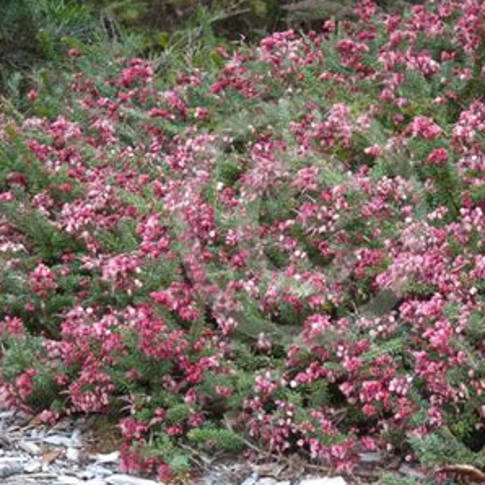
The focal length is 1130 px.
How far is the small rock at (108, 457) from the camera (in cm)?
354.1
